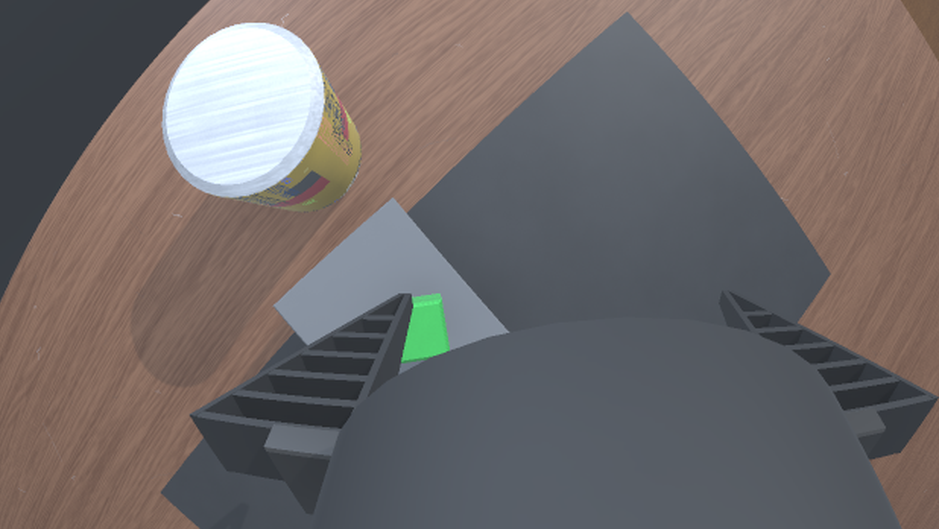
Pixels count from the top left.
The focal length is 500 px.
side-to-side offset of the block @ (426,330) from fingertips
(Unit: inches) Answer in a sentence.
The arm's lateral step to align the jaws with the block @ (426,330) is 2.0 in to the left.
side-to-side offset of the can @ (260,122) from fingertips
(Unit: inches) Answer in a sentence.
The arm's lateral step to align the jaws with the can @ (260,122) is 4.0 in to the left.
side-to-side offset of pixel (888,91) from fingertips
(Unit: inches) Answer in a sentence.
The arm's lateral step to align the jaws with pixel (888,91) is 12.9 in to the right.
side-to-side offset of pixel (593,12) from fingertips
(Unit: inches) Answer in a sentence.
The arm's lateral step to align the jaws with pixel (593,12) is 1.3 in to the right.
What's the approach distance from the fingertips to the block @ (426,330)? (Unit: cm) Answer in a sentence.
The approach depth from the fingertips to the block @ (426,330) is about 5.3 cm.
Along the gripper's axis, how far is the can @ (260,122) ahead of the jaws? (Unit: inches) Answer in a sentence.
Depth-wise, along the approach, the can @ (260,122) lies in front of the fingers by 2.1 in.
